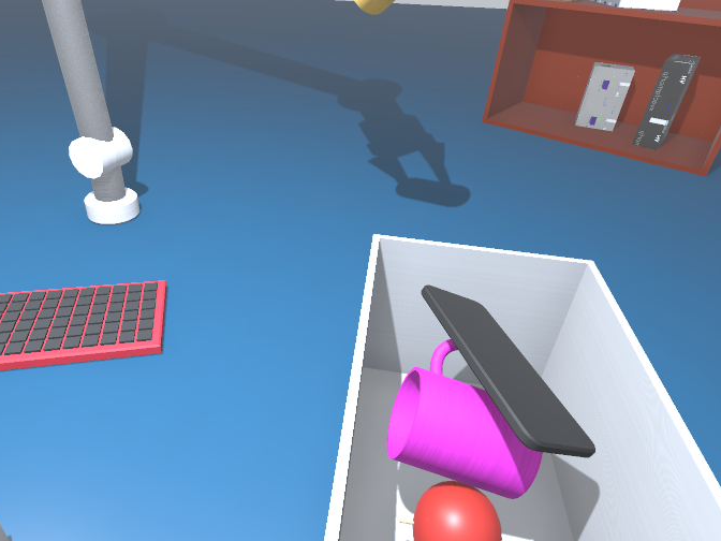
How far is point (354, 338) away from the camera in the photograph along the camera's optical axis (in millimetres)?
596

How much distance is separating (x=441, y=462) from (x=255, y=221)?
56.7cm

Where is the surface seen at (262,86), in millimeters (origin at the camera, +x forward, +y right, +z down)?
(1586, -322, -602)

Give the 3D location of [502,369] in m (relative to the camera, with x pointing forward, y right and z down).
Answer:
(0.363, 0.102, 0.072)

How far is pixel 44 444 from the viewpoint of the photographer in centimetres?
43.2

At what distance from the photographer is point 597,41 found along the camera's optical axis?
1432 mm

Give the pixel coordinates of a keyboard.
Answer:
[14,332]

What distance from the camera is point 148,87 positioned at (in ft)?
4.844

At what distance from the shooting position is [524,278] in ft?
1.541

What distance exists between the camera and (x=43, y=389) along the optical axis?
1.587 feet

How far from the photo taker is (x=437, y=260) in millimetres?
468

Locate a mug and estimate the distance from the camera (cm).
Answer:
(457, 433), 34.8 cm

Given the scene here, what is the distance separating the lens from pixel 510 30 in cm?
130.0

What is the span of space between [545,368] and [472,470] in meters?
0.208

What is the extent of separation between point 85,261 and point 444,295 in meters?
0.532

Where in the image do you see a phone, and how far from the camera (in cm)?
[509,377], 35.9 cm

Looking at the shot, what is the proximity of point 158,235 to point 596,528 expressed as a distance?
668 mm
